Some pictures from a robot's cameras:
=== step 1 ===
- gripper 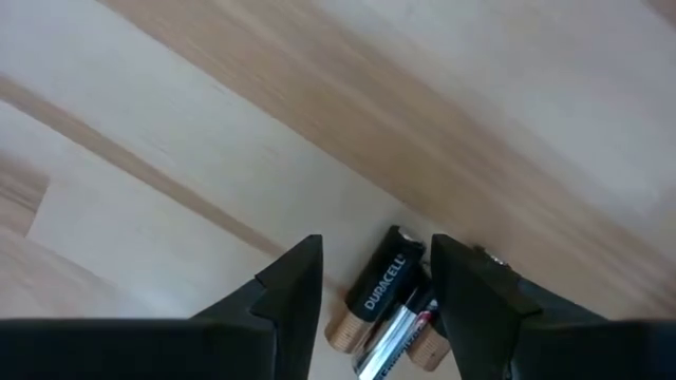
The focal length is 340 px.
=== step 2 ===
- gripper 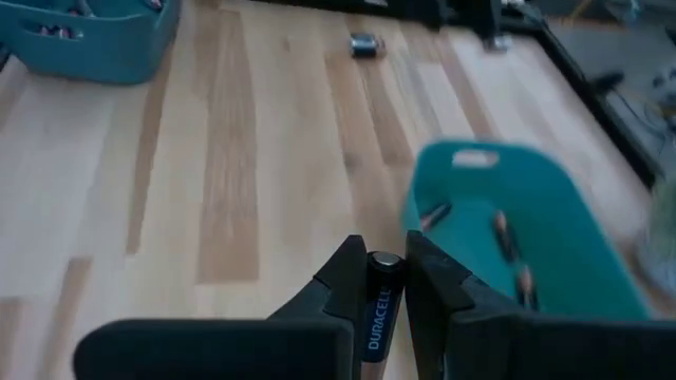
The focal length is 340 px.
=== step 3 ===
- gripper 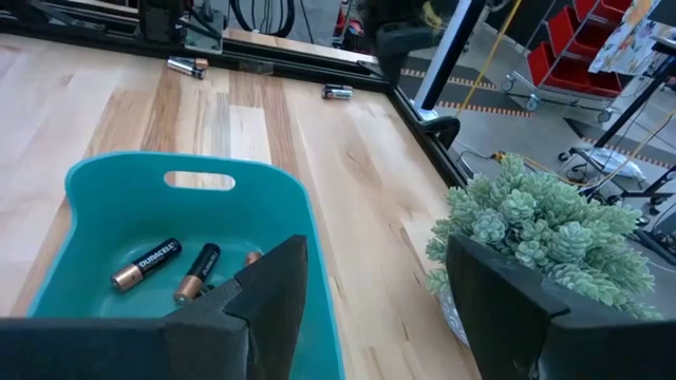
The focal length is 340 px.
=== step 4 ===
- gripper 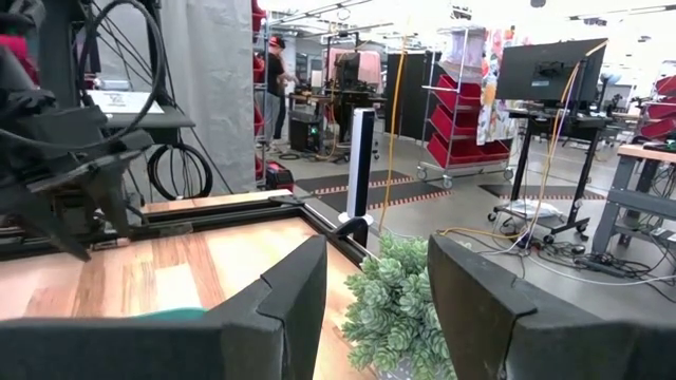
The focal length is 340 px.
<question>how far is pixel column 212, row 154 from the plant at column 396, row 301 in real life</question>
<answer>~84.2 inches.</answer>
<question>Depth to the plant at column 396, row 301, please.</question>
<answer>~10.6 inches.</answer>
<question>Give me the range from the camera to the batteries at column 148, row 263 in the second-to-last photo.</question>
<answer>~9.3 inches.</answer>
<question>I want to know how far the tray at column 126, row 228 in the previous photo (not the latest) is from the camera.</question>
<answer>~9.6 inches.</answer>
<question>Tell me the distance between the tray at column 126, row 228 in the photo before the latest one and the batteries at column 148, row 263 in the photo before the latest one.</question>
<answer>~1.2 inches.</answer>
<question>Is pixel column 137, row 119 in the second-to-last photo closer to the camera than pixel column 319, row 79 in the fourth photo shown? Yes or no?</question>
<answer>Yes.</answer>
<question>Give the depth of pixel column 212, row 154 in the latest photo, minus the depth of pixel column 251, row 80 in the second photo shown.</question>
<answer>71.0 inches.</answer>
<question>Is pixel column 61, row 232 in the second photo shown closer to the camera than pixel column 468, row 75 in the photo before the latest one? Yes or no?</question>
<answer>Yes.</answer>
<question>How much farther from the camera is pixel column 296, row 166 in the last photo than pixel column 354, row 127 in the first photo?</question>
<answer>172.2 inches.</answer>
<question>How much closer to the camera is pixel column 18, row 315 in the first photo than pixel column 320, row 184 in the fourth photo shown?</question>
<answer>144.3 inches.</answer>
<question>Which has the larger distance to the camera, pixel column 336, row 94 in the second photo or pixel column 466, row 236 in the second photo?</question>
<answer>Pixel column 336, row 94 in the second photo.</answer>
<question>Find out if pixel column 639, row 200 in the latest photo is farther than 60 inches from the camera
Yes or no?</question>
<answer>Yes.</answer>
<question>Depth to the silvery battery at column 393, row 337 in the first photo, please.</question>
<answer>~5.0 inches.</answer>
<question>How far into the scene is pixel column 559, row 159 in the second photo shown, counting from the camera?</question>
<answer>~17.1 inches.</answer>
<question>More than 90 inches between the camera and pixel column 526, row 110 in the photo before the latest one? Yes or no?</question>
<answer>Yes.</answer>
